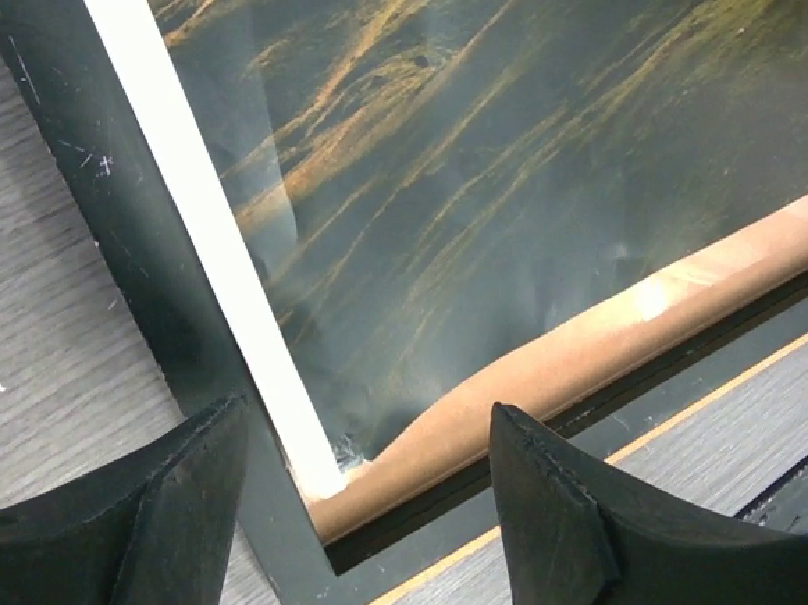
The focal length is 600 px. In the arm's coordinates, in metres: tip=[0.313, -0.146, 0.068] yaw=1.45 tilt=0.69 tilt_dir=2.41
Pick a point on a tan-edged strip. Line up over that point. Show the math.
Tan-edged strip: pixel (764, 365)
Where the gripper would land: (312, 359)
Error right in the image ≈ 0.248 m
Error up in the image ≈ -0.046 m
Image right, in the arm's axes = (cos(yaw), sin(yaw)) = (cos(1.45), sin(1.45)) = (0.121, 0.993)
Image up, in the arm's axes = (-sin(yaw), cos(yaw)) = (-0.993, 0.121)
Move = error right * image right + error up * image up = 0.248 * (0.121, 0.993) + (-0.046) * (-0.993, 0.121) = (0.076, 0.241) m
Goal = tip + move = (0.313, -0.146) + (0.076, 0.241) = (0.389, 0.095) m
Distance to move = sqrt(0.076^2 + 0.241^2) = 0.253 m
Lined up to begin with (within 0.02 m)? 0.253 >= 0.02, so no
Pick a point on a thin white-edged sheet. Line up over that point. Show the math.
Thin white-edged sheet: pixel (292, 431)
Where the gripper would land: (312, 359)
Error right in the image ≈ -0.010 m
Error up in the image ≈ -0.020 m
Image right, in the arm's axes = (cos(yaw), sin(yaw)) = (cos(1.45), sin(1.45)) = (0.121, 0.993)
Image up, in the arm's axes = (-sin(yaw), cos(yaw)) = (-0.993, 0.121)
Move = error right * image right + error up * image up = -0.010 * (0.121, 0.993) + (-0.020) * (-0.993, 0.121) = (0.019, -0.012) m
Goal = tip + move = (0.313, -0.146) + (0.019, -0.012) = (0.332, -0.158) m
Distance to move = sqrt(0.019^2 + (-0.012)^2) = 0.022 m
Lined up to begin with (within 0.02 m)? 0.022 >= 0.02, so no
